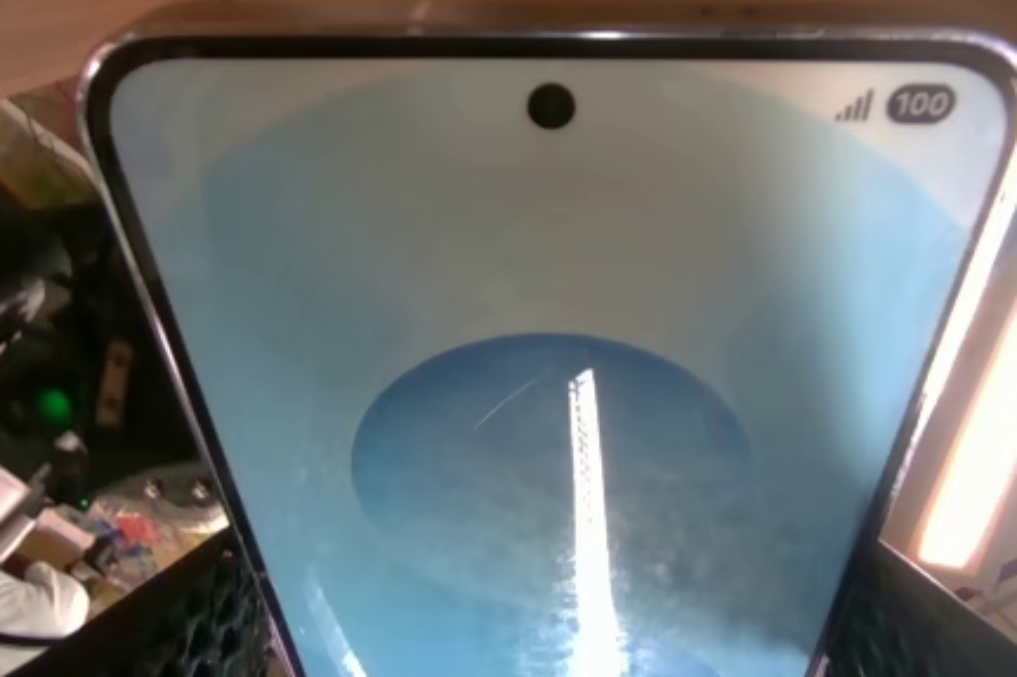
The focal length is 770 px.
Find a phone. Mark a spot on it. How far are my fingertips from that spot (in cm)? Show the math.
Where the fingertips would meet: at (543, 567), depth ≈ 9.5 cm
Phone: at (562, 248), depth ≈ 6.3 cm
Forward = object depth − fingertip depth = 6.3 − 9.5 = -3.2 cm
Right of the fingertips ≈ 0.2 cm
Down from the fingertips ≈ -3.8 cm
Total distance = √(forward² + right² + down²) = √((-3.2)² + 0.2² + (-3.8)²) = 5.0 cm
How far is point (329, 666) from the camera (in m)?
0.095
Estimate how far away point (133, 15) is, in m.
0.689
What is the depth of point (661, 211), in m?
0.061
